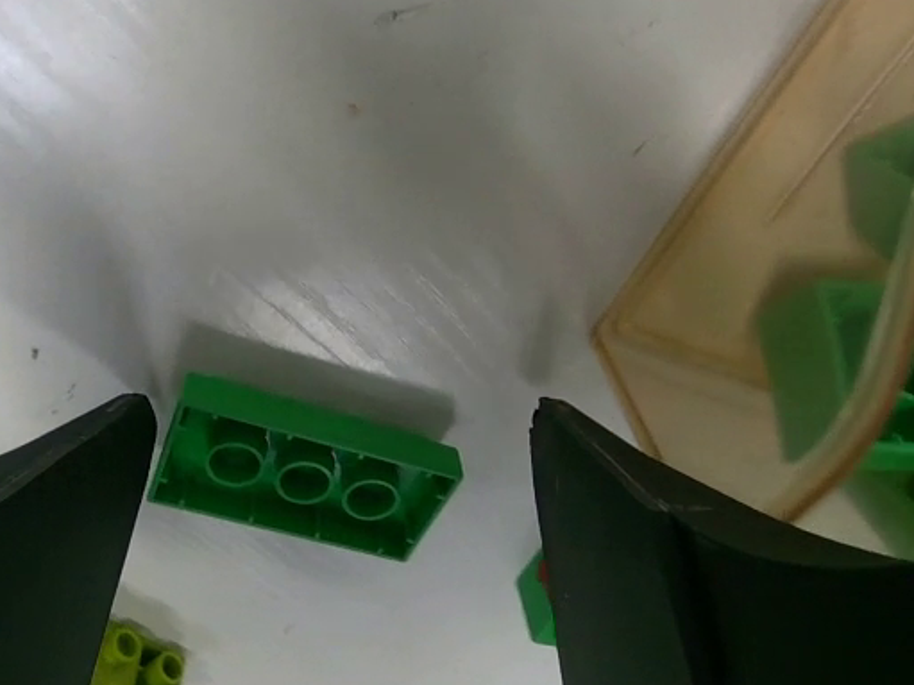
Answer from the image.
From where the picture was taken, the green lego @ (254, 456) is about 15.8 cm away.
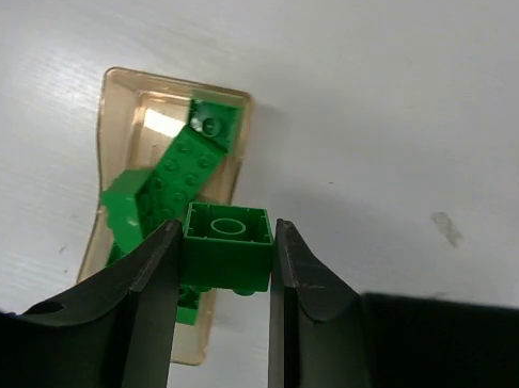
From where the picture was taken, the square green brick @ (226, 240) is about 14.0 cm away.
